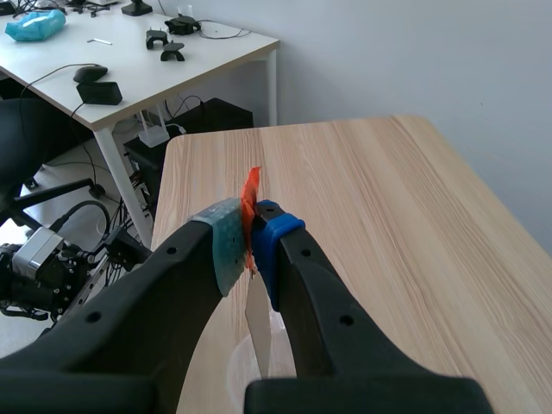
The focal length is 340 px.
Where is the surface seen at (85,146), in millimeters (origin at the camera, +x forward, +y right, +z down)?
(2050, -1200, -362)

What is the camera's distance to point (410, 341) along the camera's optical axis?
41.9cm

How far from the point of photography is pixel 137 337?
0.068 meters

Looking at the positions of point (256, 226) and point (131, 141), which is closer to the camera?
point (256, 226)

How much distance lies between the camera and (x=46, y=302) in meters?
0.368

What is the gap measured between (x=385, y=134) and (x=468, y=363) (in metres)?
0.491

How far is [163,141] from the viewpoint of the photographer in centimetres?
119.8

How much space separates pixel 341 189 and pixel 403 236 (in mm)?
143

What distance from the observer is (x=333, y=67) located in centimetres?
110.2

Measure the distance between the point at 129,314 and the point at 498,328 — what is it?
1.626 ft

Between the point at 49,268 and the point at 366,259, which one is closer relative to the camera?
the point at 49,268

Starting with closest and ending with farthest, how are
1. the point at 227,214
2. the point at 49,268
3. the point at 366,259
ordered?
the point at 227,214 < the point at 49,268 < the point at 366,259

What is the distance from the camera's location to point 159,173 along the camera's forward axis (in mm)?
1100

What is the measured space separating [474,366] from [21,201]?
1.714 meters

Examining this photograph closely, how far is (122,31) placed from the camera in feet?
4.238

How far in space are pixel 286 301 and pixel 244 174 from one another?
57.5 centimetres

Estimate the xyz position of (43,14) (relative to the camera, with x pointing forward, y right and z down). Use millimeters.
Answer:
(1270, -907, -729)

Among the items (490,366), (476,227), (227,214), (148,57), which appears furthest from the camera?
(148,57)

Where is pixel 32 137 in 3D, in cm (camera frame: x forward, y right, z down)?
(124.1, -92.9, -25.3)

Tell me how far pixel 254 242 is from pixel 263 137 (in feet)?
2.136

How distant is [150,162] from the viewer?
1123mm

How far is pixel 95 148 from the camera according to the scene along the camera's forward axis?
2028mm

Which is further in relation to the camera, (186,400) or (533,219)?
(533,219)
